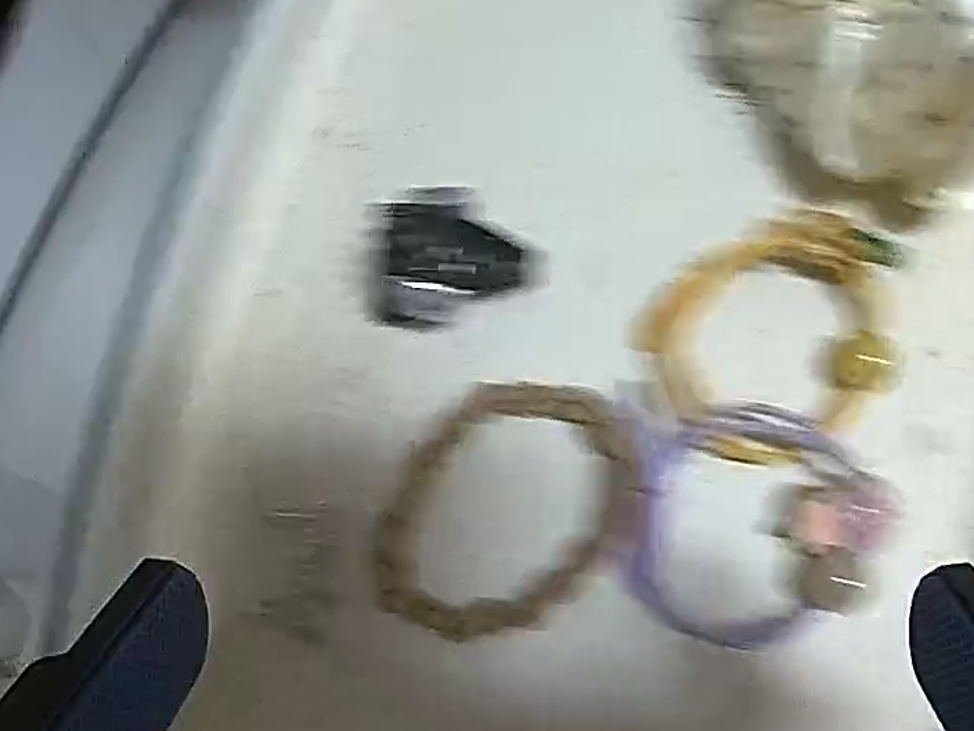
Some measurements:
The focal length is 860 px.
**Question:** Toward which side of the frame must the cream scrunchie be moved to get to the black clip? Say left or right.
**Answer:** left

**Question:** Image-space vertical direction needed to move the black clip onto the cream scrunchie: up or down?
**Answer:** up

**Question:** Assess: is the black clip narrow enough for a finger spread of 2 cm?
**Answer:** no

